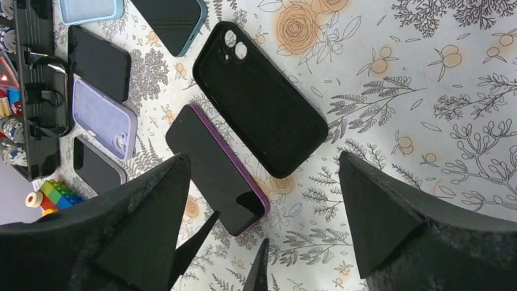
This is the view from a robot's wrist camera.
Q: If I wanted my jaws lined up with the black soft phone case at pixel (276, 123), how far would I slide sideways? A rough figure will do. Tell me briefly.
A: Roughly 1 centimetre to the right for the black soft phone case at pixel (276, 123).
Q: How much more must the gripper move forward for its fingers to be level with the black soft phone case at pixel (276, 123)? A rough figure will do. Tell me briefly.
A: 10 centimetres or so.
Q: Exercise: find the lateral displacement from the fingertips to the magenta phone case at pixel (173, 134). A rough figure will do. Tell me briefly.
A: 11 centimetres to the left, approximately.
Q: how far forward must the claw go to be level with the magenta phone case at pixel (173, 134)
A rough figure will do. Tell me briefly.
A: About 14 centimetres along the axis.
